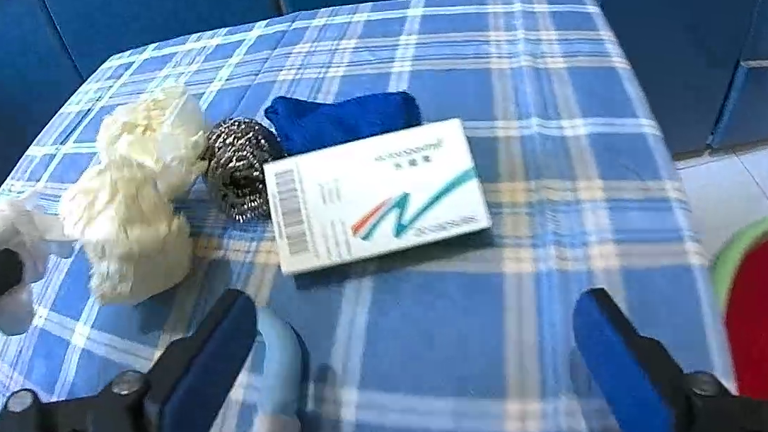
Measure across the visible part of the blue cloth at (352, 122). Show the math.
Actual span: about 7.4 cm
Edge pixels: (273, 126), (420, 120)
Span in pixels = sqrt((420 - 273)^2 + (126 - 120)^2) = 147 px
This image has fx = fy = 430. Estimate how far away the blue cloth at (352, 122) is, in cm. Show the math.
Distance = focal length * actual span / span in pixels = 430 * 7.4 / 147 = 21.6 cm
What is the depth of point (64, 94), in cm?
57.4
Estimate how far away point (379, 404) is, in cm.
14.5
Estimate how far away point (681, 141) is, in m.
0.852
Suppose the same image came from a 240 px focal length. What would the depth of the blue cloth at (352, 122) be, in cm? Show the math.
Distance = focal length * actual span / span in pixels = 240 * 7.4 / 147 = 12.1 cm
